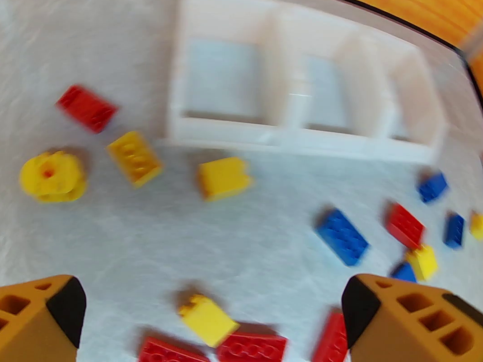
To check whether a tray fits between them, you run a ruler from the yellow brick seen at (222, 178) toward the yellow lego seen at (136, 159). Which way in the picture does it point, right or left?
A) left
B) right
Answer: A) left
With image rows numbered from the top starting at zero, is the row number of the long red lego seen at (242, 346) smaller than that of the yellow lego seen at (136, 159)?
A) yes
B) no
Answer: B) no
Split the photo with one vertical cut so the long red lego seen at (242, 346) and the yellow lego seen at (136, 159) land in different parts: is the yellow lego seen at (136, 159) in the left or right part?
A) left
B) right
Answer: A) left
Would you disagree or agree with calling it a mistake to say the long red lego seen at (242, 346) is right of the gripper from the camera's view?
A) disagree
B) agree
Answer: A) disagree
